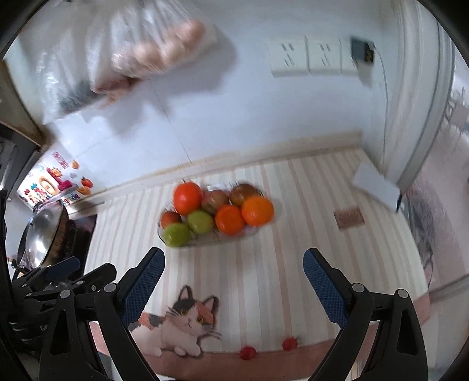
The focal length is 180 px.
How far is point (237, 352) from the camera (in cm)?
25.5
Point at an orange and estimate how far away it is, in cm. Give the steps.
Position in the image: (256, 209)
Edges: (242, 216), (273, 205)
Span in pixels = √((273 − 242)² + (216 − 205)²) = 33 px
True span ≈ 6.5 cm
Depth = focal length × true span ÷ span in pixels = 180 × 6.5 ÷ 33 = 35.5 cm
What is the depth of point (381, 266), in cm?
27.4
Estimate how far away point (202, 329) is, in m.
0.30
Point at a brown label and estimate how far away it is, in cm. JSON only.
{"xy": [351, 217], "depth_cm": 36.1}
